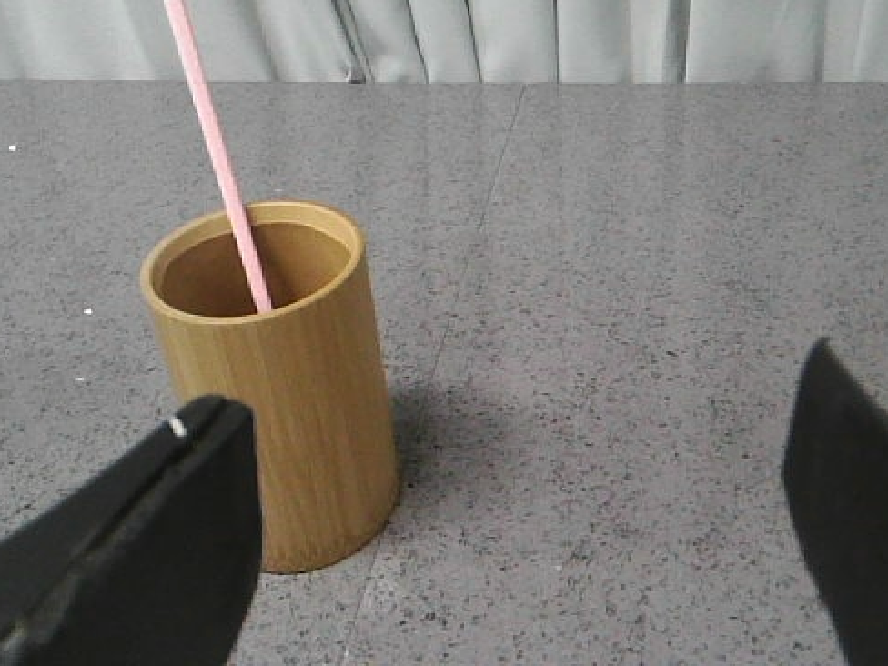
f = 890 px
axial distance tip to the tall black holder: Not in this picture
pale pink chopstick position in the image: [215, 148]
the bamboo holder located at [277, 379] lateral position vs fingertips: 3 in left
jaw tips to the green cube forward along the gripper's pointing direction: Not in this picture
